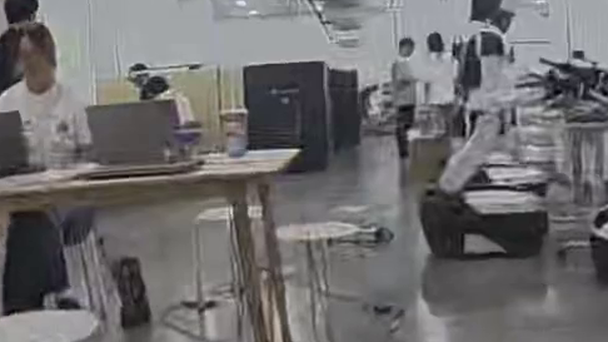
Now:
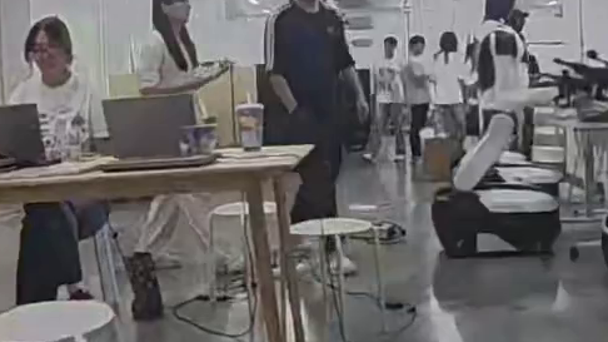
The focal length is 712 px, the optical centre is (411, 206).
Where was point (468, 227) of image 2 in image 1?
[456, 229]
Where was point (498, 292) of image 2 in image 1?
[487, 295]
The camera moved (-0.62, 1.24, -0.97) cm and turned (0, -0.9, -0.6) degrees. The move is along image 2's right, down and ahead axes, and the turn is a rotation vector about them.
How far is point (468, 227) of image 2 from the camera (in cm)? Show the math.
Same point in image 1: (456, 229)
Lens distortion: small
Without the rotation = (456, 229) rotated by (0, 0.9, 0.6) degrees = (467, 230)
Disparity in y = 230 - 227 = 3 px, too small to triangulate
Depth ≈ 384.8 cm
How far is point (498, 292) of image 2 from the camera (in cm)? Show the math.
Same point in image 1: (487, 295)
Lens distortion: small
Without the rotation = (487, 295) rotated by (0, 0.9, 0.6) degrees = (497, 296)
Disparity in y = 296 - 292 = 4 px, too small to triangulate
Depth ≈ 325.0 cm
